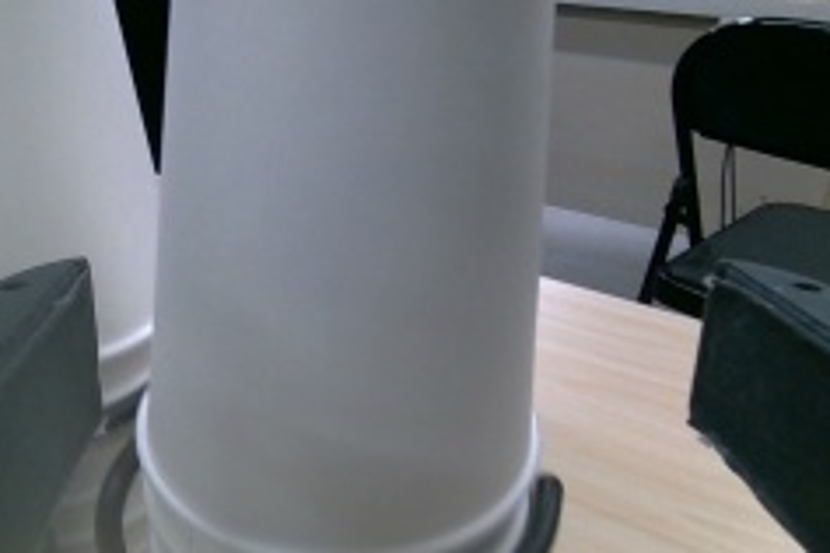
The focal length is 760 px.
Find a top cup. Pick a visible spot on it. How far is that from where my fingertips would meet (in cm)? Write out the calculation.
Where the fingertips would meet: pixel (387, 310), depth: about 11.2 cm
Top cup: pixel (358, 183), depth: about 11.0 cm
Ahead = object depth - fingertip depth = 11.0 - 11.2 = -0.2 cm
Right of the fingertips: about -0.4 cm
Down from the fingertips: about -1.8 cm
Distance = sqrt(ahead^2 + right^2 + down^2) = sqrt((-0.2)^2 + (-0.4)^2 + (-1.8)^2) = 1.9 cm
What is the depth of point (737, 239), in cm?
105.9
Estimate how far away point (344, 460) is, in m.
0.128
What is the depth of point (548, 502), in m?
0.167
